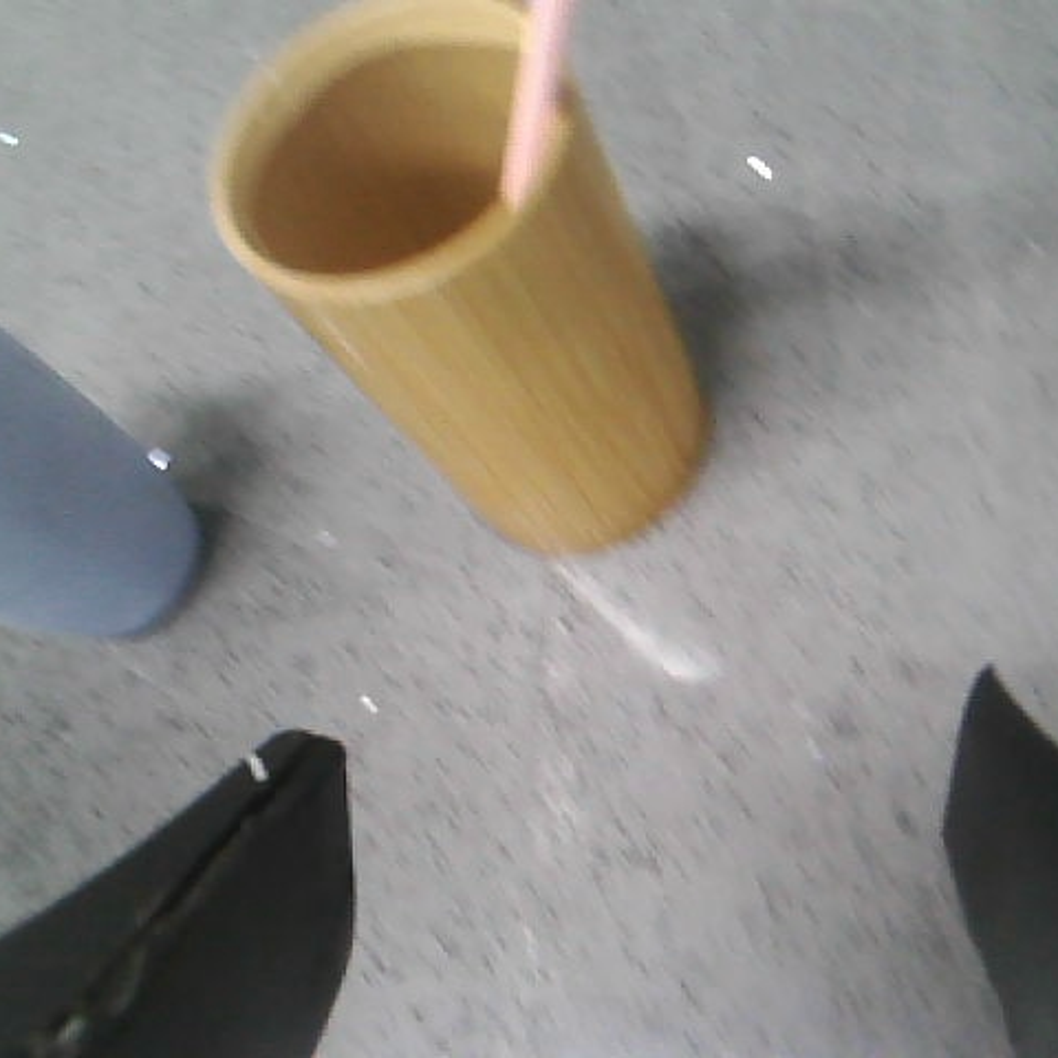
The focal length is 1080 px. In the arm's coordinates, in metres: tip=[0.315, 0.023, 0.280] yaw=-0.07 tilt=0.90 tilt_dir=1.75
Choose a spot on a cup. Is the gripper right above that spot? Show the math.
Cup: at (58, 530)
Where the gripper would land: (860, 963)
Offset right in the picture ≈ -0.194 m
Offset up in the picture ≈ 0.112 m
Picture right, in the arm's axes = (cos(yaw), sin(yaw)) = (cos(-0.07), sin(-0.07)) = (0.998, -0.070)
Picture up, in the arm's axes = (-sin(yaw), cos(yaw)) = (0.070, 0.998)
Move = offset right · picture right + offset up · picture up = -0.194 · (0.998, -0.070) + 0.112 · (0.070, 0.998) = (-0.186, 0.125) m
New position = tip + move = (0.315, 0.023) + (-0.186, 0.125) = (0.129, 0.148) m
Length of the move = √((-0.186)² + 0.125²) = 0.224 m
Lined up (within 0.02 m)? 0.224 ≥ 0.02, so no
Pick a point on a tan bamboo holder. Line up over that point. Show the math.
Tan bamboo holder: at (512, 336)
Where the gripper would land: (860, 963)
Offset right in the picture ≈ -0.044 m
Offset up in the picture ≈ 0.114 m
Picture right, in the arm's axes = (cos(yaw), sin(yaw)) = (cos(-0.07), sin(-0.07)) = (0.998, -0.070)
Picture up, in the arm's axes = (-sin(yaw), cos(yaw)) = (0.070, 0.998)
Move = offset right · picture right + offset up · picture up = -0.044 · (0.998, -0.070) + 0.114 · (0.070, 0.998) = (-0.036, 0.117) m
New position = tip + move = (0.315, 0.023) + (-0.036, 0.117) = (0.279, 0.140) m
Length of the move = √((-0.036)² + 0.117²) = 0.122 m
Lined up already (within 0.02 m)? 0.122 ≥ 0.02, so no
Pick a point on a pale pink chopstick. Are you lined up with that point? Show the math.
Pale pink chopstick: at (547, 42)
Where the gripper would land: (860, 963)
Offset right in the picture ≈ -0.020 m
Offset up in the picture ≈ 0.146 m
Picture right, in the arm's axes = (cos(yaw), sin(yaw)) = (cos(-0.07), sin(-0.07)) = (0.998, -0.070)
Picture up, in the arm's axes = (-sin(yaw), cos(yaw)) = (0.070, 0.998)
Move = offset right · picture right + offset up · picture up = -0.020 · (0.998, -0.070) + 0.146 · (0.070, 0.998) = (-0.010, 0.147) m
New position = tip + move = (0.315, 0.023) + (-0.010, 0.147) = (0.305, 0.170) m
Length of the move = √((-0.010)² + 0.147²) = 0.147 m
Lined up (within 0.02 m)? 0.147 ≥ 0.02, so no
